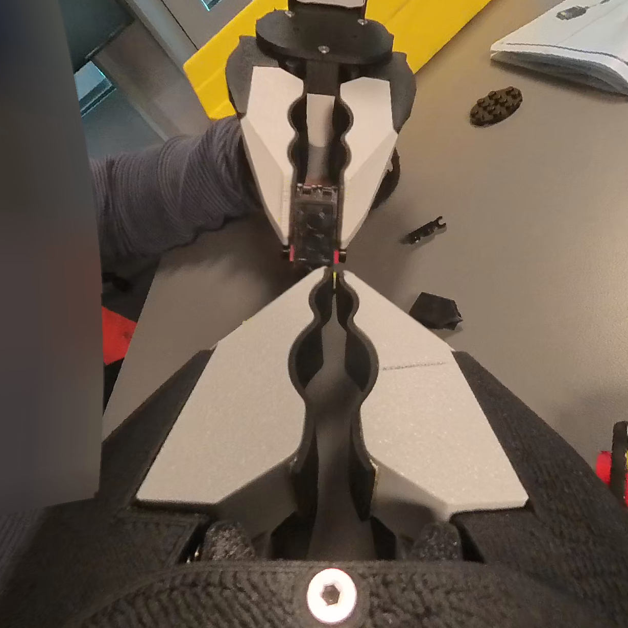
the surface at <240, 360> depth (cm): 9.5
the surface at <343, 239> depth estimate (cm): 15.5
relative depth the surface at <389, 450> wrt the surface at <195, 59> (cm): -36.7
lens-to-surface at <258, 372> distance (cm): 9.1
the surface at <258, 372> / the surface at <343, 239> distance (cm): 8.0
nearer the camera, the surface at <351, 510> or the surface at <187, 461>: surface at <187, 461>
